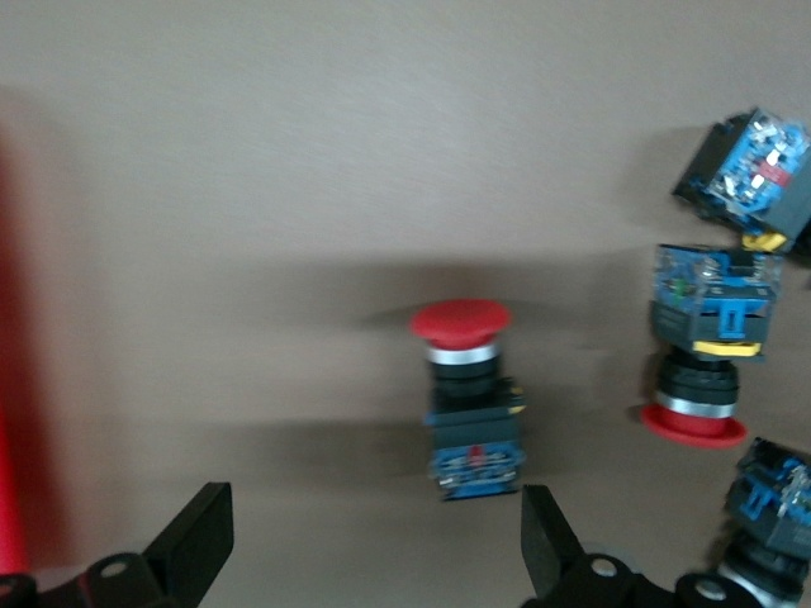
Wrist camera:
Input: open gripper how much for the red-capped button seen at (454, 323)?
Output: It measures about 3.7cm.
